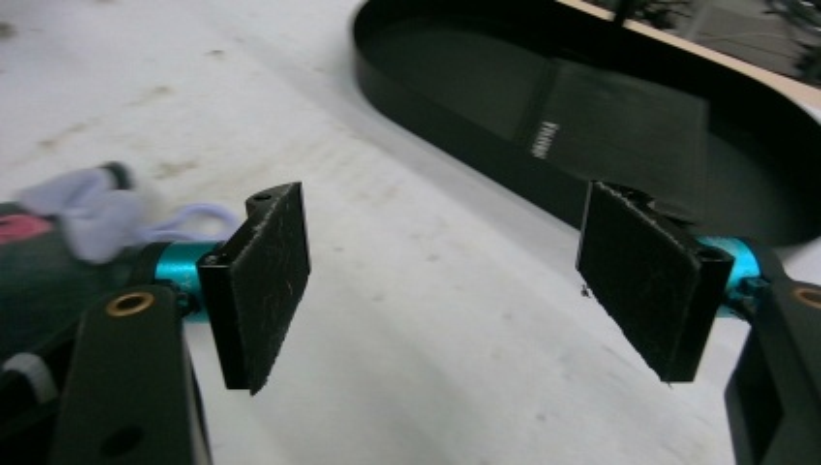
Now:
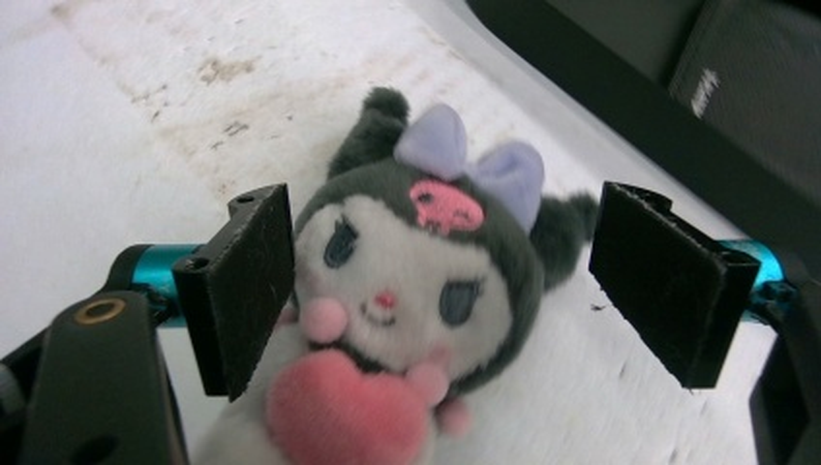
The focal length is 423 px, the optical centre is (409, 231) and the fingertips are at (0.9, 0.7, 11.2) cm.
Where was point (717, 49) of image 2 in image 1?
[555, 107]
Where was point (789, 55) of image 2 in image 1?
[611, 103]
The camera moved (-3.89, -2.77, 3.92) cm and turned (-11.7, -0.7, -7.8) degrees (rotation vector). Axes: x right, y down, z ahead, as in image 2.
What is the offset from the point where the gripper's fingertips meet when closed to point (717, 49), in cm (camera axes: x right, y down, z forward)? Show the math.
Same point in image 1: (555, 107)
Lens distortion: small
Without the rotation = (555, 107) rotated by (11.7, 0.7, 7.8) degrees = (596, 29)
Disparity in x = 596 − 717 = -121 px
Pixels from centre = 596 − 409 = 187 px
Depth = (focal length × move right − pixels from centre × move ahead) / disparity = (423 × (-3.89) − 187 × 3.92) / (-121) = (-1645.47 − 733.04) / (-121) = -2378.51 / (-121) = 19.7 cm
Right of the camera ≈ 14.5 cm
Down from the camera ≈ -8.6 cm
From the fingertips = (right, down, depth) − fingertips = (14.5, -8.6, 19.7) − (0.9, 0.7, 11.2) = (13.6, -9.3, 8.5) cm
Would closing now pinch that exact spot? no
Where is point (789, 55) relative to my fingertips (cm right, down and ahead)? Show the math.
Same point in image 1: (611, 103)
Lens distortion: small
Without the rotation = (611, 103) rotated by (11.7, 0.7, 7.8) degrees = (657, 33)
Disparity in x = 657 − 789 = -132 px
Pixels from centre = 657 − 409 = 248 px
Depth = (focal length × move right − pixels from centre × move ahead) / disparity = (423 × (-3.89) − 248 × 3.92) / (-132) = (-1645.47 − 972.16) / (-132) = -2617.63 / (-132) = 19.8 cm
Right of the camera ≈ 17.9 cm
Down from the camera ≈ -8.4 cm
From the fingertips = (right, down, depth) − fingertips = (17.9, -8.4, 19.8) − (0.9, 0.7, 11.2) = (17.0, -9.1, 8.6) cm
Would closing now pinch that exact spot? no
